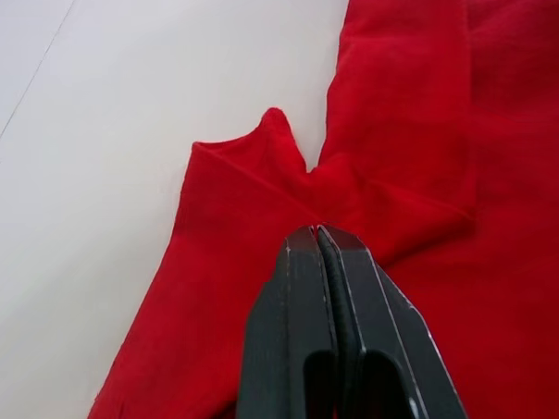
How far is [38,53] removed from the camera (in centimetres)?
26.5

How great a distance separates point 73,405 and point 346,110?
5.48 inches

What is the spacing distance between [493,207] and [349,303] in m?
0.070

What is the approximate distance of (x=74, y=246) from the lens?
15.3cm

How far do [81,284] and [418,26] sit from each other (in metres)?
0.174

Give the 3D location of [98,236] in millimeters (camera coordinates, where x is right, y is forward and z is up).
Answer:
(-77, 153, -11)

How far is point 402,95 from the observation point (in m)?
0.136

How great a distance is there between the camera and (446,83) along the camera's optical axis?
0.134 meters

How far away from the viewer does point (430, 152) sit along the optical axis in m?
0.121

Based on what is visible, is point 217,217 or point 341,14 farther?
point 341,14

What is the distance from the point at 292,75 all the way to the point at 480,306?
12.9 centimetres

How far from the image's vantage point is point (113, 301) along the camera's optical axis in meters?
0.134

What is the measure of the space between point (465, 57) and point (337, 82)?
0.049m

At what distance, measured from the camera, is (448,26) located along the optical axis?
0.484ft

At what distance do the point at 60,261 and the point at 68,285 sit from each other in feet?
0.046

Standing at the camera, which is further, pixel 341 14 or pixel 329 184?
pixel 341 14

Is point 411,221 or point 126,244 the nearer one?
point 411,221

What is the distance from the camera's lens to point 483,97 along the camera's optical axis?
0.129 metres

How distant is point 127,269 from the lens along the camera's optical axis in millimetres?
140

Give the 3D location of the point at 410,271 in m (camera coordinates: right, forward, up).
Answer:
(0.037, 0.104, -0.018)

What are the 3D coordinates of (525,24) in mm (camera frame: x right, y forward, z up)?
(92, 135, 70)
